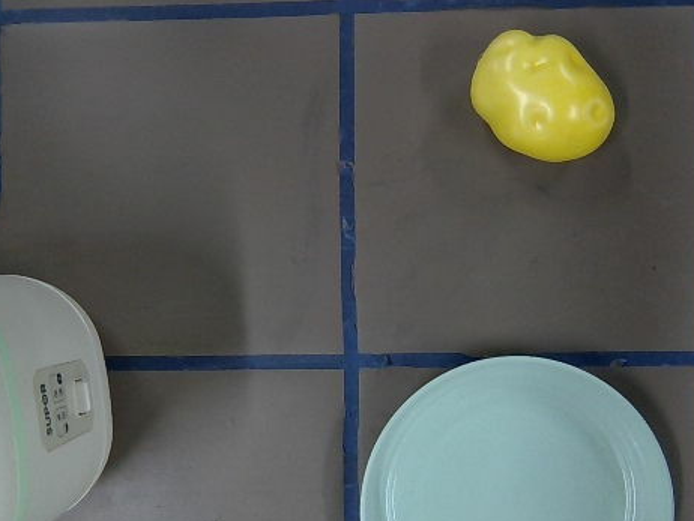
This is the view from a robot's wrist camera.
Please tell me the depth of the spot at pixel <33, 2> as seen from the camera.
0.494 metres.
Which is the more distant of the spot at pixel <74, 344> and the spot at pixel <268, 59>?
Probably the spot at pixel <268, 59>.
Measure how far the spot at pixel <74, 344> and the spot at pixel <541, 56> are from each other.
Around 0.334 metres, point to point.
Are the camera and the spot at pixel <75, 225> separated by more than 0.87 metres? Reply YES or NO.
NO
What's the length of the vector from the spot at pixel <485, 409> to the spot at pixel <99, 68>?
Somewhere around 0.353 metres.
